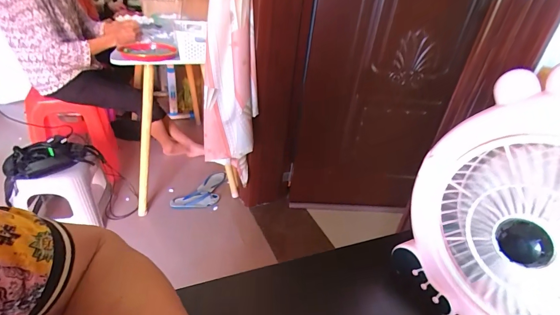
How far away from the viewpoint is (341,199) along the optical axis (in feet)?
5.668

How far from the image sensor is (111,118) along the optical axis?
220.4 cm

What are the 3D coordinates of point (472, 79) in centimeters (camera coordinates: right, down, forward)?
(27.1, -11.0, 43.2)

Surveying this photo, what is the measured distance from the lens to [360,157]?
162.8 cm

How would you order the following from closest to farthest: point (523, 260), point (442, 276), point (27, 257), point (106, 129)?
1. point (27, 257)
2. point (523, 260)
3. point (442, 276)
4. point (106, 129)

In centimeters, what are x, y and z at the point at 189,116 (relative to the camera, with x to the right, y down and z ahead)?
(-71.0, -31.9, 239.6)

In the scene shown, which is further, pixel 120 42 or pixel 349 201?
pixel 349 201

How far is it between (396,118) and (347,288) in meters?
1.180

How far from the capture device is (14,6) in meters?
1.126

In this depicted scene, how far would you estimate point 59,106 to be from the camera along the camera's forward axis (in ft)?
4.669

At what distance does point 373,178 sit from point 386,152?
0.164 meters

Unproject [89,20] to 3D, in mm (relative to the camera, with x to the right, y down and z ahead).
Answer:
(-918, -661, 1470)

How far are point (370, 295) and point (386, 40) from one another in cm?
103.0

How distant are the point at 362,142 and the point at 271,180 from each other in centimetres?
55.2

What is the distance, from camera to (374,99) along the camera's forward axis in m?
1.384

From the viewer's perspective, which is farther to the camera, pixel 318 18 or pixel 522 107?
pixel 318 18

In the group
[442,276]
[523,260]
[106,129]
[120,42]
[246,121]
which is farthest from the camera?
[106,129]

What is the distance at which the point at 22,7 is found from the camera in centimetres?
111.7

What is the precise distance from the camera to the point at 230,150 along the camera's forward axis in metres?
1.315

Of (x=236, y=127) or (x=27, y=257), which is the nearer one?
(x=27, y=257)

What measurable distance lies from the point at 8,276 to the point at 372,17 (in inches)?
45.00

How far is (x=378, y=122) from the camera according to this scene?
1.478 m

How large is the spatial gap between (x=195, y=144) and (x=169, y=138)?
163mm
